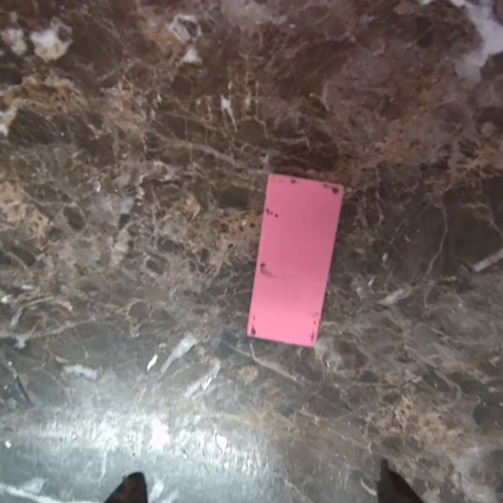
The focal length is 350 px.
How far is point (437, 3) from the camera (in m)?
0.130
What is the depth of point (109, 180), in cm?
15.0
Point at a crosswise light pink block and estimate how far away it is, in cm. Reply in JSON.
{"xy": [300, 201], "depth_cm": 13.2}
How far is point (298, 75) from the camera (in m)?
0.137
